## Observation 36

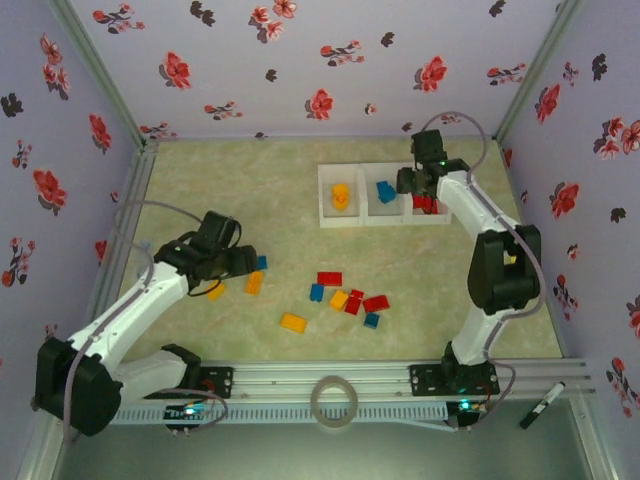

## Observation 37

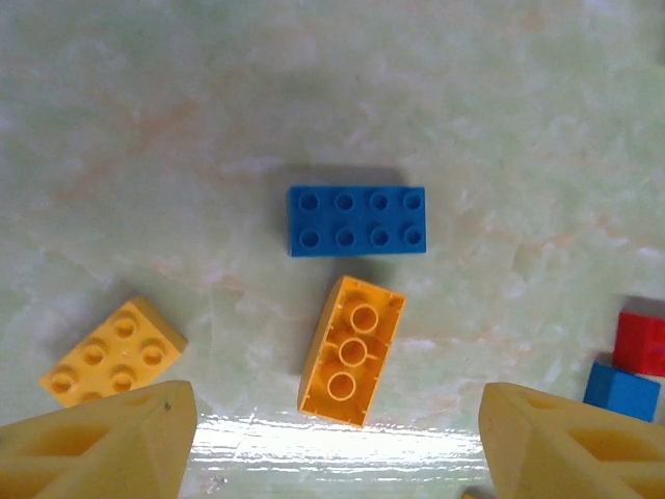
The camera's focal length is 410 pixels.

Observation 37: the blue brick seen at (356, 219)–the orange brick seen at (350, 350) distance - 6.1 centimetres
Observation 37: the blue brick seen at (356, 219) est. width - 3.2 centimetres
